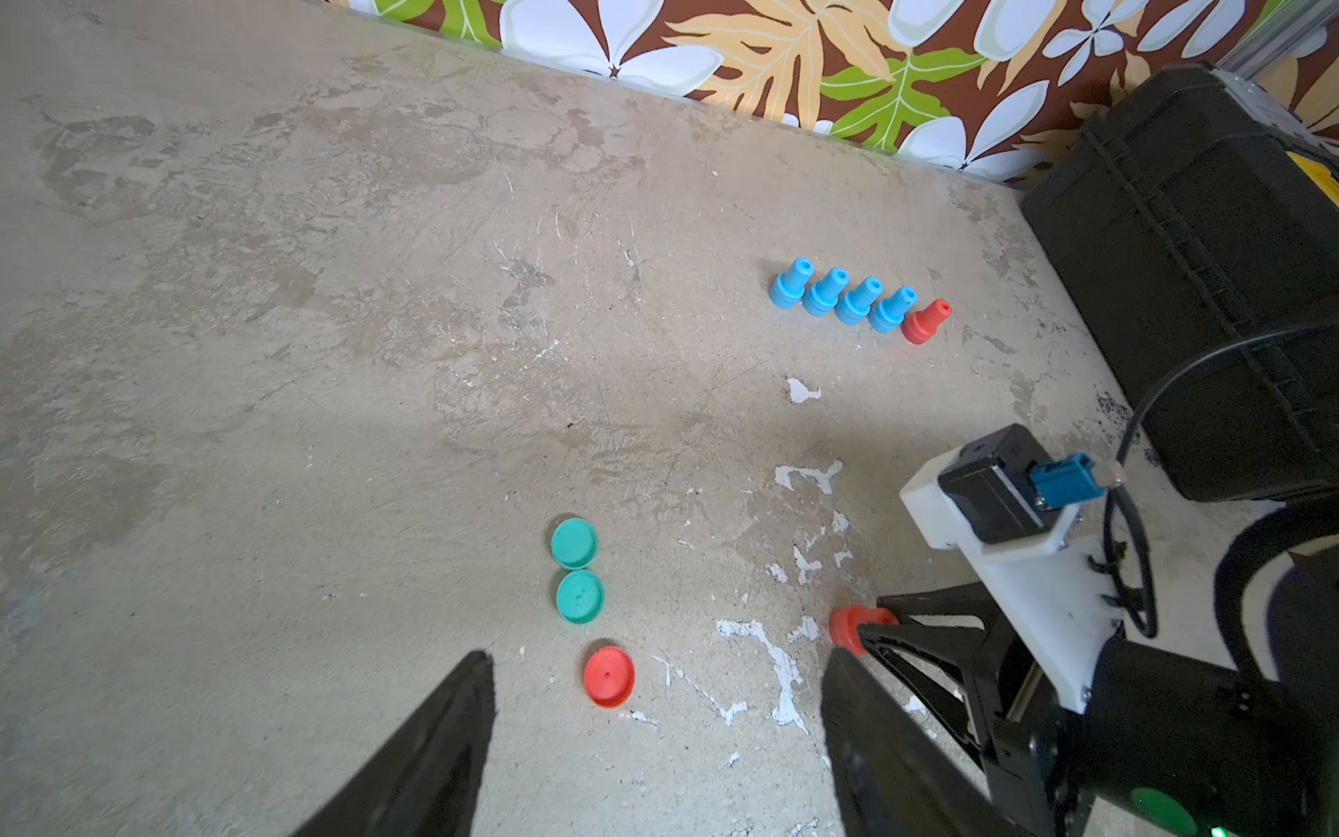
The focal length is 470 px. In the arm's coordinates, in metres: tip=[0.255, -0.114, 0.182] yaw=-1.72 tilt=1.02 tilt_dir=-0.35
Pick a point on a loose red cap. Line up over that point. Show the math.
Loose red cap: pixel (608, 674)
Spot straight below the gripper: (559, 690)
Error right in the image: about 0.024 m
Error up in the image: about 0.007 m
Image right, in the arm's axes = (cos(yaw), sin(yaw)) = (cos(-1.72), sin(-1.72)) = (-0.149, -0.989)
Image up, in the arm's axes = (-sin(yaw), cos(yaw)) = (0.989, -0.149)
Move = error right * image right + error up * image up = 0.024 * (-0.149, -0.989) + 0.007 * (0.989, -0.149) = (0.003, -0.025) m
Target = tip + move = (0.255, -0.114) + (0.003, -0.025) = (0.258, -0.139) m
Length of the move = sqrt(0.003^2 + (-0.025)^2) = 0.025 m
Lined up before the move (within 0.02 m)? 0.025 >= 0.02, so no
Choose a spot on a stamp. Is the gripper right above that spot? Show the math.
Stamp: pixel (850, 630)
Spot straight below the gripper: (559, 690)
Error right in the image: about 0.167 m
Error up in the image: about 0.029 m
Image right, in the arm's axes = (cos(yaw), sin(yaw)) = (cos(-1.72), sin(-1.72)) = (-0.149, -0.989)
Image up, in the arm's axes = (-sin(yaw), cos(yaw)) = (0.989, -0.149)
Move = error right * image right + error up * image up = 0.167 * (-0.149, -0.989) + 0.029 * (0.989, -0.149) = (0.004, -0.169) m
Target = tip + move = (0.255, -0.114) + (0.004, -0.169) = (0.259, -0.283) m
Length of the move = sqrt(0.004^2 + (-0.169)^2) = 0.169 m
Lined up (within 0.02 m)? 0.169 >= 0.02, so no
